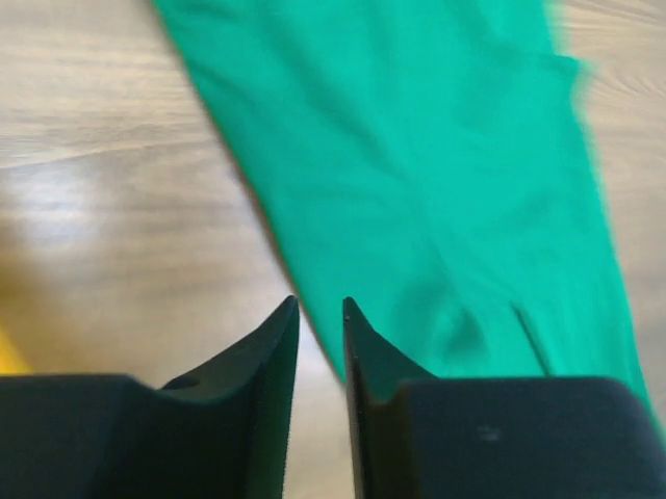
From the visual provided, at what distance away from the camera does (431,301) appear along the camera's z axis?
265mm

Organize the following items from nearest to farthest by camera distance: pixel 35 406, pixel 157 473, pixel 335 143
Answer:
pixel 35 406 → pixel 157 473 → pixel 335 143

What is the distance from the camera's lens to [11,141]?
15.8 cm

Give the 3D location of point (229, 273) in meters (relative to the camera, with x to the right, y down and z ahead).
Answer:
(-0.054, 0.009, 0.206)

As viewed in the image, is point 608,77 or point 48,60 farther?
point 608,77

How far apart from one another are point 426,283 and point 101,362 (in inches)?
7.23

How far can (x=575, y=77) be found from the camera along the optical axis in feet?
0.99

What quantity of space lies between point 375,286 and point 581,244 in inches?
7.80

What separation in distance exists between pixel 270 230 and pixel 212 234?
0.03m

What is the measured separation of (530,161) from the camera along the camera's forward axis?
289 millimetres

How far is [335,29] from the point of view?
0.21 m

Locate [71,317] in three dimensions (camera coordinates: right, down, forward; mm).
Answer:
(-117, 27, 177)

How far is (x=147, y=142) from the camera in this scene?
18.0 centimetres

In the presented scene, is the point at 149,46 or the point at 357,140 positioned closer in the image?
the point at 149,46

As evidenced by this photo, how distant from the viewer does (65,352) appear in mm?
179

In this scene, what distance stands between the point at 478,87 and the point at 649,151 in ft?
0.72

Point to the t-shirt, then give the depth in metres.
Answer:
[416,156], 0.241 metres

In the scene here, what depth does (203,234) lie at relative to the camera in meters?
0.20
